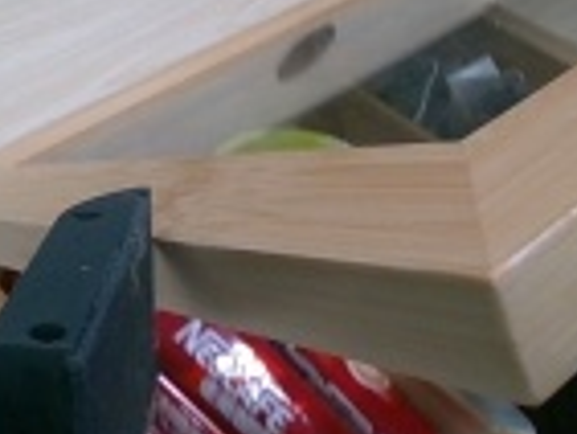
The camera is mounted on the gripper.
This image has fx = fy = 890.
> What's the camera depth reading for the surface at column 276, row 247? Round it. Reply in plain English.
The z-distance from the camera to the surface at column 276, row 247 is 9 centimeters.
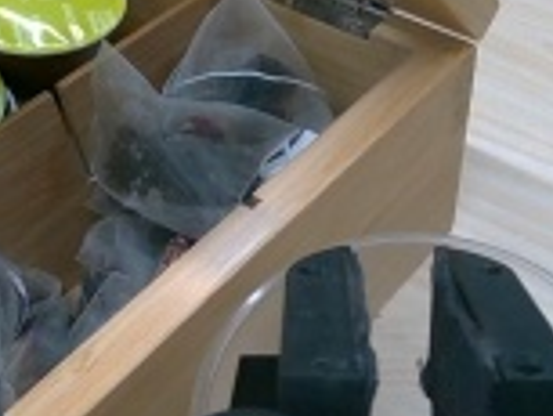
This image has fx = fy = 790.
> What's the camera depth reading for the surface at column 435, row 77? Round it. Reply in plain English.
The z-distance from the camera to the surface at column 435, row 77 is 20 centimeters.
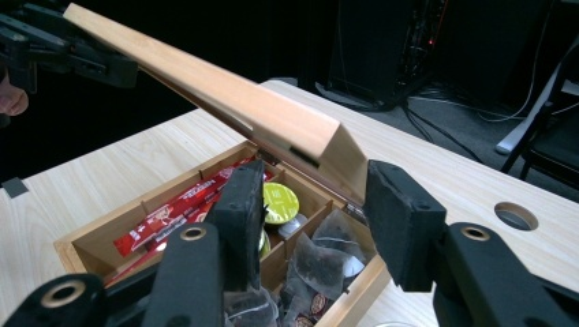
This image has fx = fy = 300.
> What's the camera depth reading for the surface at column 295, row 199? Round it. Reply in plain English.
The z-distance from the camera to the surface at column 295, row 199 is 31 centimeters.
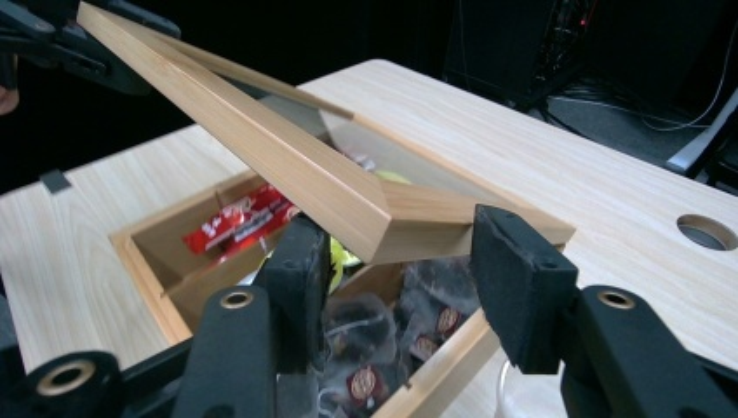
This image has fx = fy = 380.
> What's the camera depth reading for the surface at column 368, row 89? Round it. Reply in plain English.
The z-distance from the camera to the surface at column 368, row 89 is 60 centimeters.
